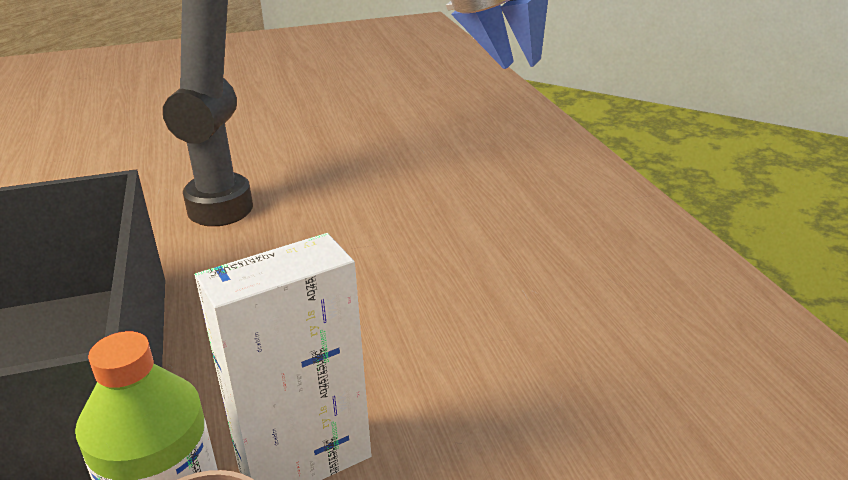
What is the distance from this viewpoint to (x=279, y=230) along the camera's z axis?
0.793 metres

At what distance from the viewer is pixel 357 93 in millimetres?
1133

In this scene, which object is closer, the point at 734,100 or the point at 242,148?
the point at 242,148

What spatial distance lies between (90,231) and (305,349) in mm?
323

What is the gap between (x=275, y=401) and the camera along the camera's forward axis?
454 millimetres

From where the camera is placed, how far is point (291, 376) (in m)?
0.452

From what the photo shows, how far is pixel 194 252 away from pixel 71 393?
12.73 inches

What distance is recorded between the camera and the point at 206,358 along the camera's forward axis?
620 millimetres

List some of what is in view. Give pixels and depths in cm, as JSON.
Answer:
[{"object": "bottle", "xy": [140, 417], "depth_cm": 39.1}]

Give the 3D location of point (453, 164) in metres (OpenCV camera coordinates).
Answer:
(0.037, -0.094, 0.919)

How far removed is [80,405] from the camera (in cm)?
45.4

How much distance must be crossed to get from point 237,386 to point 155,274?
26.7 cm

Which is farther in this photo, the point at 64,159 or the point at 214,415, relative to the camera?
the point at 64,159

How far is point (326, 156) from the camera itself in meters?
0.946

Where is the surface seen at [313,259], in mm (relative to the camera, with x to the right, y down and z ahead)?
(-65, 12, 439)

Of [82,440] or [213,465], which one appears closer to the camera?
[82,440]

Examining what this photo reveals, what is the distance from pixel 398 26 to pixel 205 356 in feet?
3.176

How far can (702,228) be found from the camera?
2.553 feet
